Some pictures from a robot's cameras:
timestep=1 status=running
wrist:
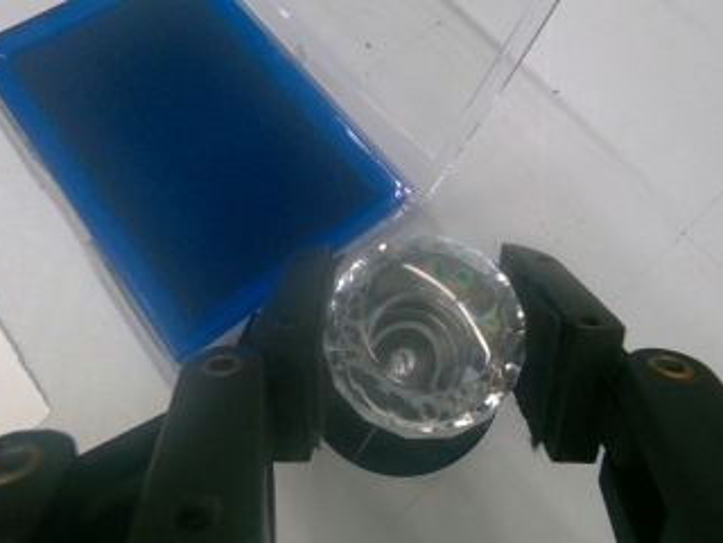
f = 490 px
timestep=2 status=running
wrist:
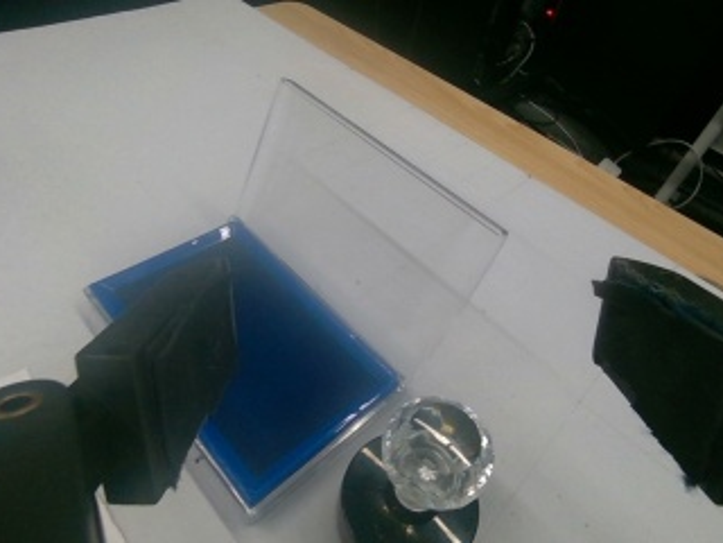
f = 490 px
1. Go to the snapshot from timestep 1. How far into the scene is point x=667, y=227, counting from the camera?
16.5 cm
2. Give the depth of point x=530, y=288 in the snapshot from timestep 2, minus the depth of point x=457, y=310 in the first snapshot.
20.8 cm
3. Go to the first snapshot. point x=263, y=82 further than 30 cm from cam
No
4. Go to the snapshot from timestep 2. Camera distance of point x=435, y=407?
15.5 cm
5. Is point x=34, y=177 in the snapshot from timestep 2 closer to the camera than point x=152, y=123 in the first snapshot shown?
No
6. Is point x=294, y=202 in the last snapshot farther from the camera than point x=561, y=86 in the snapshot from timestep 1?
Yes
